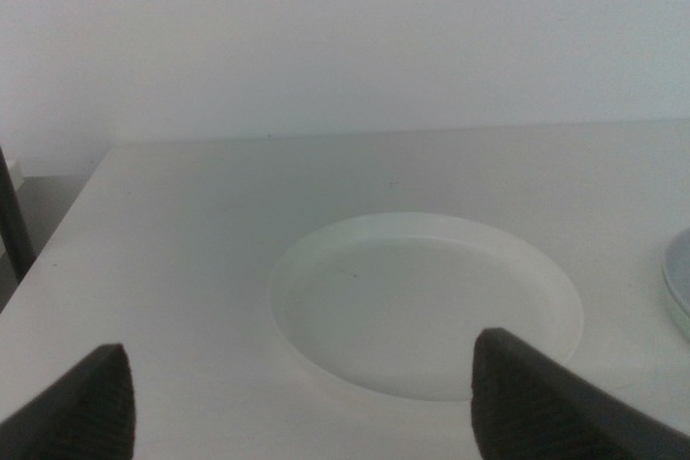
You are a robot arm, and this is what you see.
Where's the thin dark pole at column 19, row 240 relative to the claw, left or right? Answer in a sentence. Relative to my fingers, the thin dark pole at column 19, row 240 is on my left.
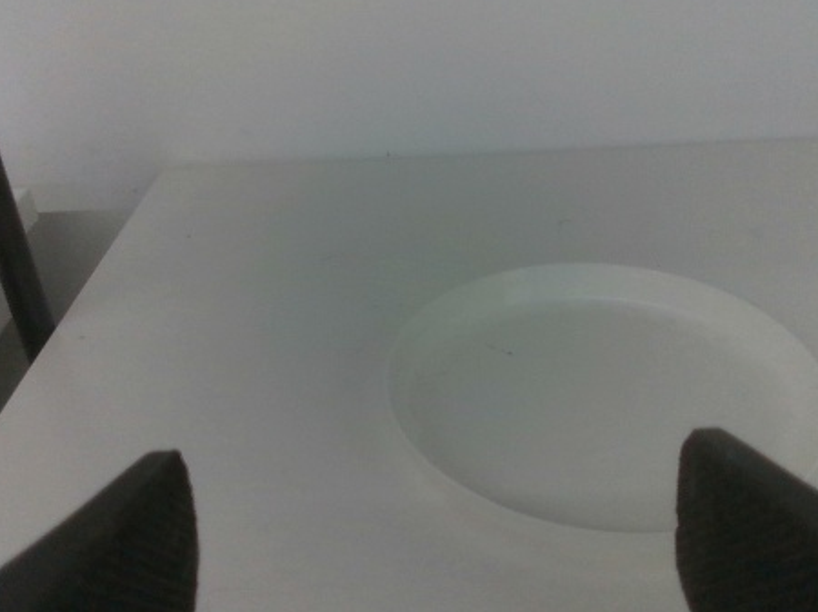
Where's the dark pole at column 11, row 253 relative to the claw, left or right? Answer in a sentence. Relative to my fingers, the dark pole at column 11, row 253 is on my left.
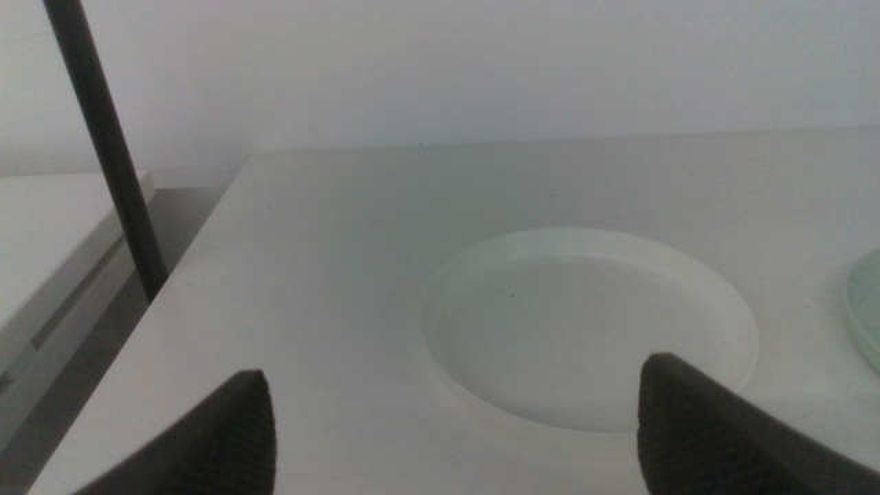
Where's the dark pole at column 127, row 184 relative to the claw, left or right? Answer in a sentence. Relative to my fingers, the dark pole at column 127, row 184 is on my left.
